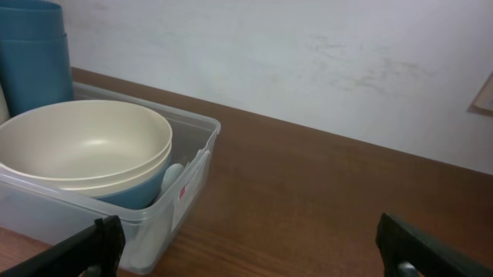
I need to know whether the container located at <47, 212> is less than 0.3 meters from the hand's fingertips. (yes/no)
yes
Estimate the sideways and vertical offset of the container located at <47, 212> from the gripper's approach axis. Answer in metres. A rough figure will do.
Move the gripper 0.17 meters left and 0.07 meters down.
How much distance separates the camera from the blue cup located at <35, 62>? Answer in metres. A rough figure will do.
Roughly 0.28 meters.
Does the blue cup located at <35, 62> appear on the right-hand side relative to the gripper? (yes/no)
no
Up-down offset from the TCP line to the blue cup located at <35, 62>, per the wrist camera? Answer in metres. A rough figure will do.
It's 0.03 meters up.
